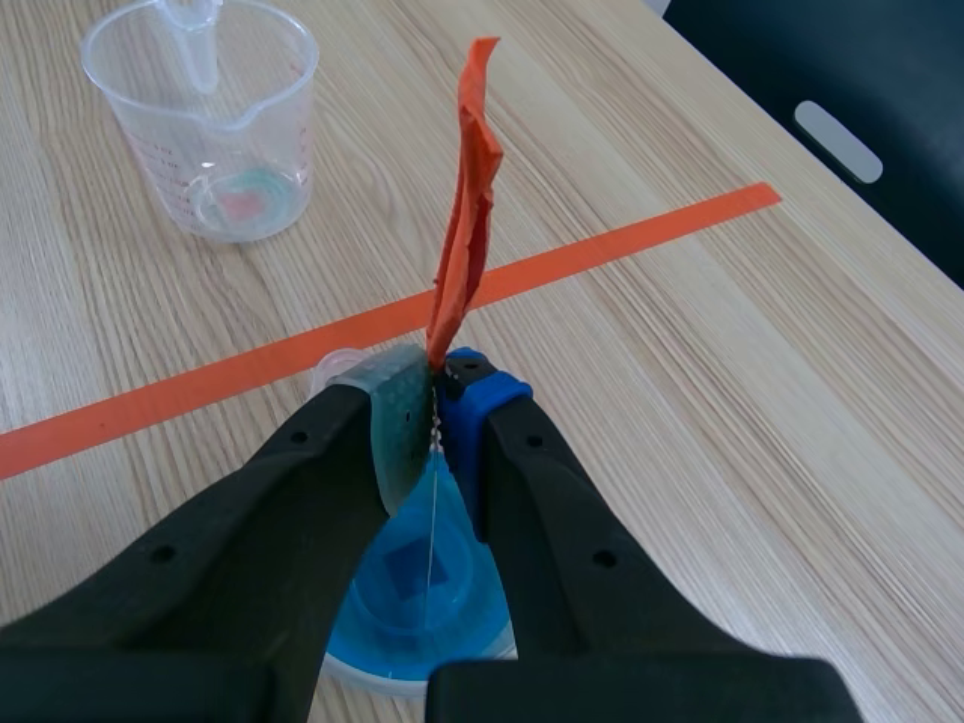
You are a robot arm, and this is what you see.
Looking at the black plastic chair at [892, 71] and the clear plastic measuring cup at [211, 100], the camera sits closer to the clear plastic measuring cup.
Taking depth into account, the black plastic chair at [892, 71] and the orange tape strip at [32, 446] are 58.6 centimetres apart.
